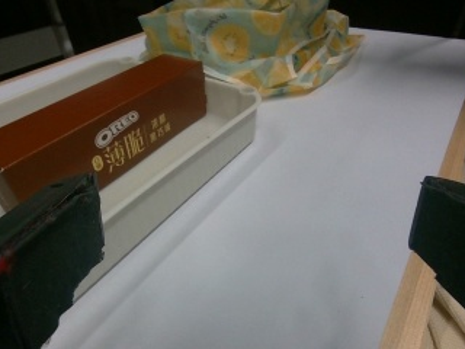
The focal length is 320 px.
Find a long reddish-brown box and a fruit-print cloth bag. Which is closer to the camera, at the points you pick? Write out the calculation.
Long reddish-brown box: at (95, 133), depth ≈ 22.0 cm
Fruit-print cloth bag: at (275, 45), depth ≈ 35.9 cm
Comparison: 22.0 < 35.9
Answer: long reddish-brown box
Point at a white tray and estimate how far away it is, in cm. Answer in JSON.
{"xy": [141, 198], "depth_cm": 18.6}
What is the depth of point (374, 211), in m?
0.22
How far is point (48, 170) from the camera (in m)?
0.20
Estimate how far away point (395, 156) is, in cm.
26.3
